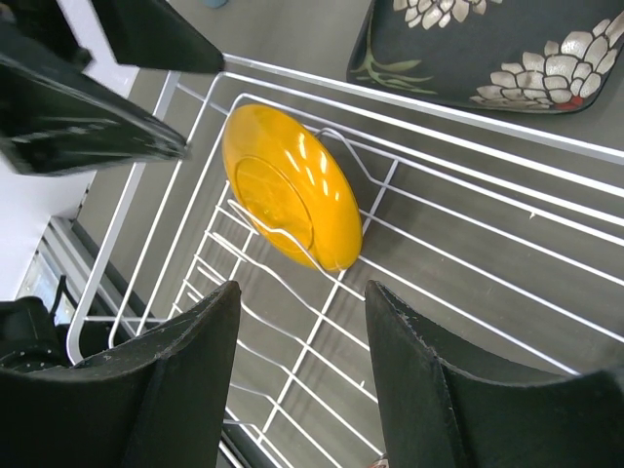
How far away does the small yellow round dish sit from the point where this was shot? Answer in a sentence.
The camera sees the small yellow round dish at a depth of 0.264 meters.

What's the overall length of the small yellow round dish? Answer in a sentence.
Based on the photo, the length of the small yellow round dish is estimated at 0.137 meters.

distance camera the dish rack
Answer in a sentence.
From where the picture was taken, the dish rack is about 0.278 meters away.

